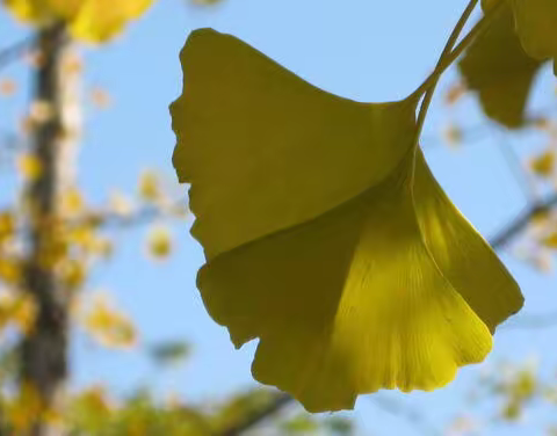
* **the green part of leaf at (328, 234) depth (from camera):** 22cm
